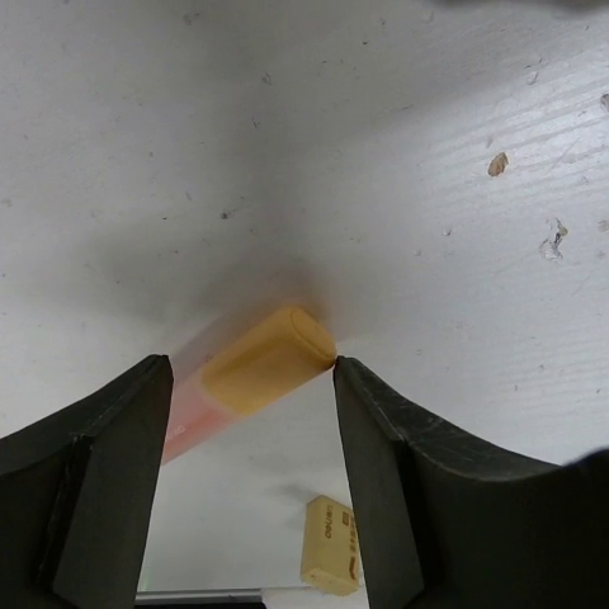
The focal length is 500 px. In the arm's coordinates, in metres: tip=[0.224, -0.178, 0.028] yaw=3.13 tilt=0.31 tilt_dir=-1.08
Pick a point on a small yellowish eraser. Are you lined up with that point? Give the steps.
Small yellowish eraser: pixel (331, 536)
Where the gripper would land: (251, 365)
Gap right in the picture ≈ 0.029 m
Gap up in the picture ≈ -0.091 m
Picture right, in the arm's axes = (cos(yaw), sin(yaw)) = (cos(3.13), sin(3.13)) = (-1.000, 0.012)
Picture up, in the arm's axes = (-sin(yaw), cos(yaw)) = (-0.012, -1.000)
Move = gap right × picture right + gap up × picture up = 0.029 × (-1.000, 0.012) + (-0.091) × (-0.012, -1.000) = (-0.028, 0.091) m
Goal = tip + move = (0.224, -0.178) + (-0.028, 0.091) = (0.196, -0.087) m
Length of the move = √((-0.028)² + 0.091²) = 0.095 m
Lined up (within 0.02 m)? 0.095 ≥ 0.02, so no
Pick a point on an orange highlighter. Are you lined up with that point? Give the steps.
Orange highlighter: pixel (288, 348)
Where the gripper would land: (251, 365)
Gap right in the picture ≈ 0.011 m
Gap up in the picture ≈ 0.011 m
Picture right, in the arm's axes = (cos(yaw), sin(yaw)) = (cos(3.13), sin(3.13)) = (-1.000, 0.012)
Picture up, in the arm's axes = (-sin(yaw), cos(yaw)) = (-0.012, -1.000)
Move = gap right × picture right + gap up × picture up = 0.011 × (-1.000, 0.012) + 0.011 × (-0.012, -1.000) = (-0.011, -0.011) m
Goal = tip + move = (0.224, -0.178) + (-0.011, -0.011) = (0.213, -0.189) m
Length of the move = √((-0.011)² + (-0.011)²) = 0.016 m
Lined up (within 0.02 m)? 0.016 < 0.02, so yes
